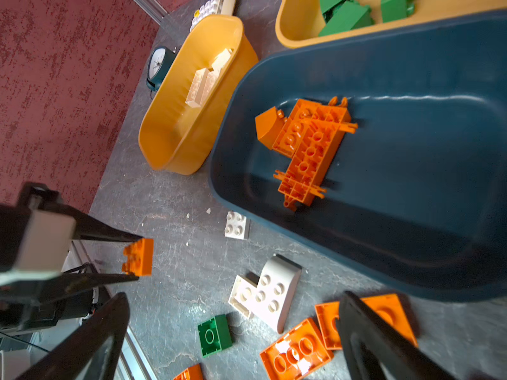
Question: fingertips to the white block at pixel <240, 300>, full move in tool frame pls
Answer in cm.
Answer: right: 1.2 centimeters; down: 13.0 centimeters; forward: 10.2 centimeters

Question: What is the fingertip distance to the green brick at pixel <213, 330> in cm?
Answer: ~18.6 centimeters

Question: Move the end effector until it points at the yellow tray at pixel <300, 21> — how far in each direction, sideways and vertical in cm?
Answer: right: 8.5 centimeters; up: 14.1 centimeters

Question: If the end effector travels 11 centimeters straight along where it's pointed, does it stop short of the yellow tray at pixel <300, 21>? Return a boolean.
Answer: true

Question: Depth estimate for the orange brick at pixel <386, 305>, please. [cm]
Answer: ~16.3 centimeters

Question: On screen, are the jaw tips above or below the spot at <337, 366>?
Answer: above

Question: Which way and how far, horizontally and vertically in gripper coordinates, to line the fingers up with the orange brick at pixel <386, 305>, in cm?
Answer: right: 12.0 centimeters; down: 6.1 centimeters

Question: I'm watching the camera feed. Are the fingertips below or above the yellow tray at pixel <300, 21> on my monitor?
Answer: below

